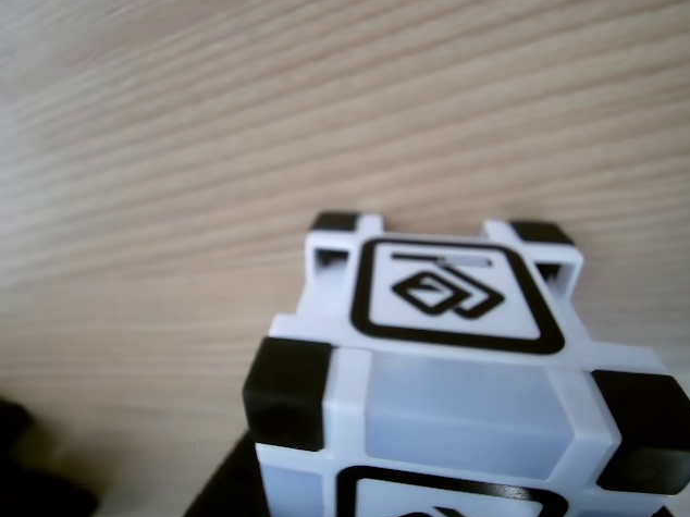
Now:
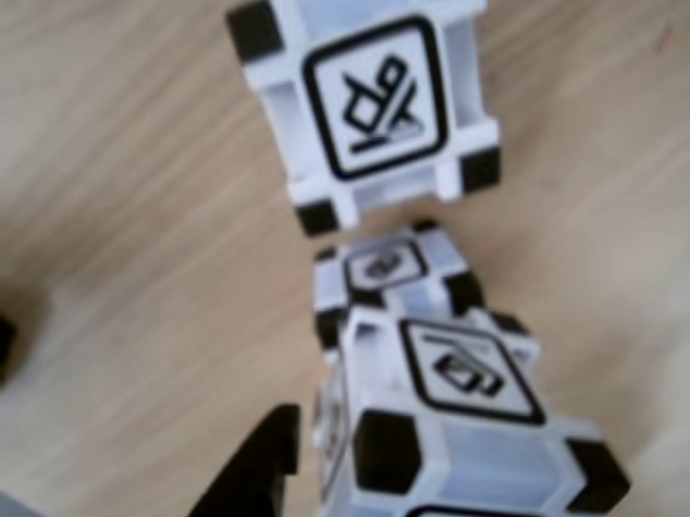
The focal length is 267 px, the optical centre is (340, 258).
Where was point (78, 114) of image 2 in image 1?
out of view
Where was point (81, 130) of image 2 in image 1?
out of view
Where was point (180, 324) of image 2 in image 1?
out of view
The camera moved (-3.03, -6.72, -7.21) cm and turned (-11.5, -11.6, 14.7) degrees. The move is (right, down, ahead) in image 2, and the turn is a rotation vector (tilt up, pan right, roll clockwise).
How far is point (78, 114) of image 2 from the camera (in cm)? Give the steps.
In image 1: out of view, so can't triangulate
Depth ~ 10.3 cm
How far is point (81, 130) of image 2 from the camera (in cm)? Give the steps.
In image 1: out of view, so can't triangulate
Depth ~ 10.5 cm
